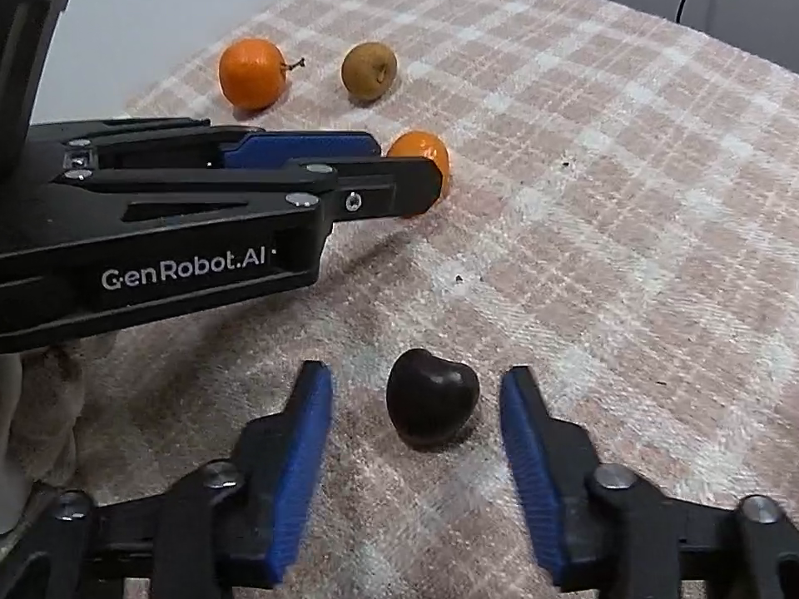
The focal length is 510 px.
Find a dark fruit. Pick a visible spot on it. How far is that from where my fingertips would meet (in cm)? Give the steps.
Where the fingertips would meet: pixel (415, 390), depth ≈ 12.9 cm
Dark fruit: pixel (431, 393), depth ≈ 12.1 cm
Ahead = object depth − fingertip depth = 12.1 − 12.9 = -0.8 cm
Right of the fingertips ≈ 0.4 cm
Down from the fingertips ≈ -0.2 cm
Distance = √(ahead² + right² + down²) = √((-0.8)² + 0.4² + (-0.2)²) = 0.9 cm
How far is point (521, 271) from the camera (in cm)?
15.7
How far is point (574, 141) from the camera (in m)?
0.184
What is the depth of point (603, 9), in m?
0.240
